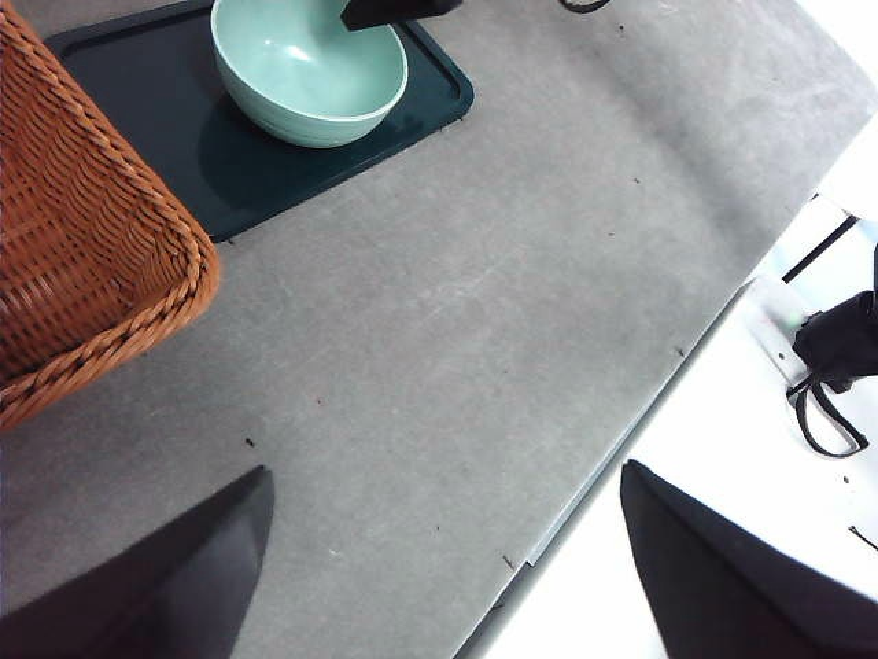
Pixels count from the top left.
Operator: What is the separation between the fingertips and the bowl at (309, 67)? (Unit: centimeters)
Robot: 40.1cm
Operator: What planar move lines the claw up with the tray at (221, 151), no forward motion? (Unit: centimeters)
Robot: Left by 14.5cm / up by 3.8cm
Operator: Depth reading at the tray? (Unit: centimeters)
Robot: 39.6cm
